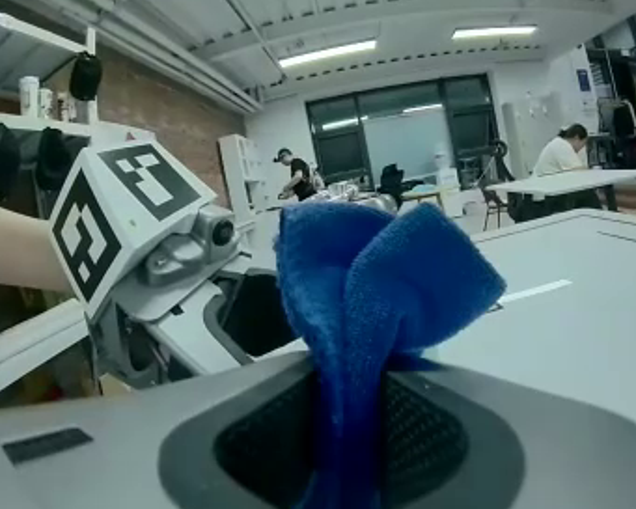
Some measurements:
The range from the camera to pixel (x=176, y=116) is 2.8 m.
Judging by eye, pixel (x=385, y=122) is 4.0 m from the camera.
The photo places pixel (x=344, y=388) at a depth of 0.1 m.
In the real scene, pixel (x=549, y=183) and pixel (x=385, y=122) are separated by 3.4 m, point to point.
Along the camera's viewing axis, pixel (x=549, y=183) is 1.1 m out.
Between pixel (x=433, y=118) and pixel (x=243, y=19), the more distant from the lens is pixel (x=433, y=118).
From where the picture was taken, pixel (x=452, y=107) is about 3.7 m away.
